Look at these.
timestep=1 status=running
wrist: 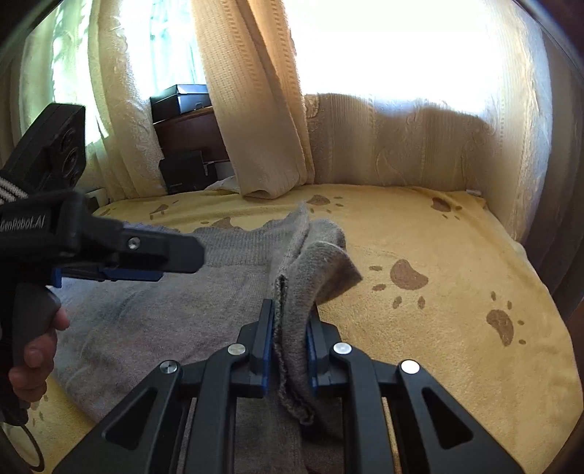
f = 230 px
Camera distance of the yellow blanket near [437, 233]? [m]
0.249 meters
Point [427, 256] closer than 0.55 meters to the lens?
Yes
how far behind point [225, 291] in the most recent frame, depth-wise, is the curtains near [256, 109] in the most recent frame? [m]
0.083 meters
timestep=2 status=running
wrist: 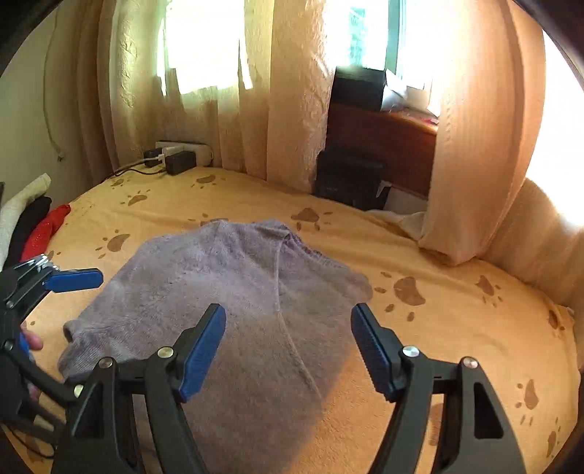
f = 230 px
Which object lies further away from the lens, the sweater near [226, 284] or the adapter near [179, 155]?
The adapter
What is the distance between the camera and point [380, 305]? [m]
0.207 meters
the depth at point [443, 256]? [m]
0.257 meters
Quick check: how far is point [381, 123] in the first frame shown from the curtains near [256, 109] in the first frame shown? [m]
0.189 meters
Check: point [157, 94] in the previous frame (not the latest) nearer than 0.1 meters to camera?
No
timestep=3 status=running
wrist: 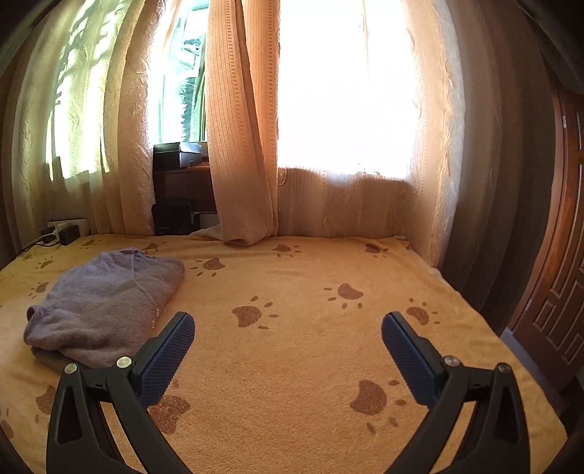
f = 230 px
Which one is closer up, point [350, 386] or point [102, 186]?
Point [350, 386]
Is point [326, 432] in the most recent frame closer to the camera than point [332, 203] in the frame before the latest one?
Yes
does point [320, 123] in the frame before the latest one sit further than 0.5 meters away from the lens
No
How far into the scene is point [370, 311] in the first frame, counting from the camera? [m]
0.175 meters
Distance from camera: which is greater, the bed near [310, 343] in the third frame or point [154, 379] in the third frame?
The bed near [310, 343] in the third frame
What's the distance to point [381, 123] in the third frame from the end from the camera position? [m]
0.283 meters
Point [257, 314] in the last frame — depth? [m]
0.288 meters
